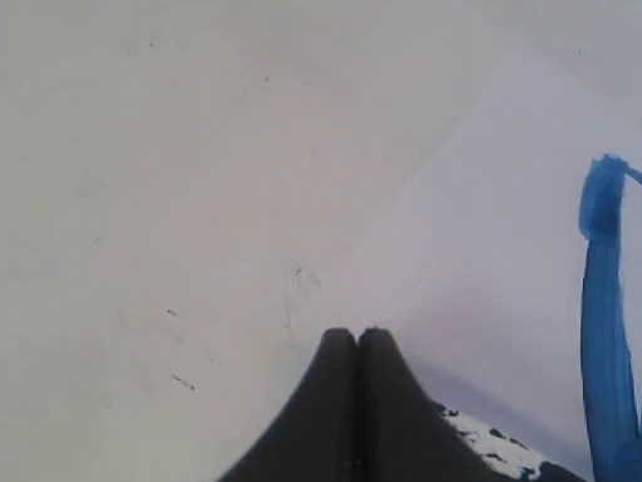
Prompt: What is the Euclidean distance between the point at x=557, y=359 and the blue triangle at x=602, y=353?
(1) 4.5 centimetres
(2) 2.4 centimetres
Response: 2

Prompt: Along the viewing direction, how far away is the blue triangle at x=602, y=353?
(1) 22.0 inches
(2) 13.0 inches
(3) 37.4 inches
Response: 2

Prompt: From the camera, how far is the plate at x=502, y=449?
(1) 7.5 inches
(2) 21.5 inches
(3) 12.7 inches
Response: 3

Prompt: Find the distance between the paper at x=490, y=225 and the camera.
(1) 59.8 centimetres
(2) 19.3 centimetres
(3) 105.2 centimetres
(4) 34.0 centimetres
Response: 4

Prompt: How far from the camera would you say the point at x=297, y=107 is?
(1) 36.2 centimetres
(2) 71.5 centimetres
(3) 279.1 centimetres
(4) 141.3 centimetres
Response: 1

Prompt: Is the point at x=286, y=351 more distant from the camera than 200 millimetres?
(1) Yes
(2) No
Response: 1

